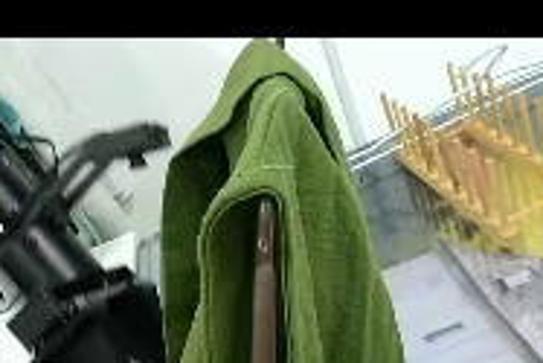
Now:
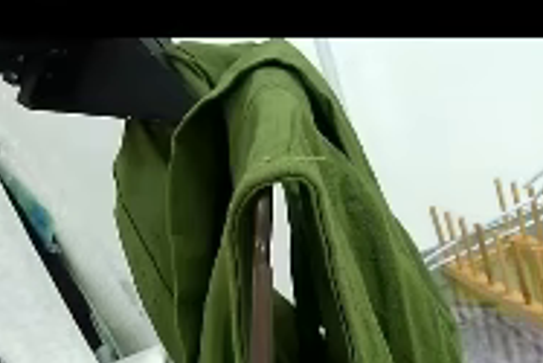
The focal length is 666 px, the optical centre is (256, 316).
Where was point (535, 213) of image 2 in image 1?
[481, 100]
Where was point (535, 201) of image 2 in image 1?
[480, 87]
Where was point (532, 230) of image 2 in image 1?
[479, 117]
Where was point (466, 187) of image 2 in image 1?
[419, 70]
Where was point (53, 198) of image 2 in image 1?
[18, 94]
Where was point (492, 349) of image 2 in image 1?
[415, 238]
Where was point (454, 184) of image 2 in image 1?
[407, 68]
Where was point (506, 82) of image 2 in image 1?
out of view
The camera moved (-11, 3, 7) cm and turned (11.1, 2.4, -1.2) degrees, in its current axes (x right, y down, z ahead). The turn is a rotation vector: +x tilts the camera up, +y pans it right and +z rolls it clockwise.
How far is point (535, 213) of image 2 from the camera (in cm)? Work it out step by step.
In image 1: (481, 100)
Lens distortion: small
Corrected for the turn = (481, 100) rotated by (-11.1, -2.4, 1.2) degrees = (445, 242)
Disparity in x = 445 - 535 = -90 px
Pixels from centre = 445 - 256 = 189 px
Depth = (focal length * move right - pixels from centre * move ahead) / disparity = (666 * (-11) - 189 * 7) / (-90) = (-7326 - 1323) / (-90) = -8649 / (-90) = 96.1 cm
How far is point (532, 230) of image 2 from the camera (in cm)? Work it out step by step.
In image 1: (479, 117)
Lens distortion: small
Corrected for the turn = (479, 117) rotated by (-11.1, -2.4, 1.2) degrees = (443, 257)
Disparity in x = 443 - 532 = -89 px
Pixels from centre = 443 - 256 = 187 px
Depth = (focal length * move right - pixels from centre * move ahead) / disparity = (666 * (-11) - 187 * 7) / (-89) = (-7326 - 1309) / (-89) = -8635 / (-89) = 97.0 cm
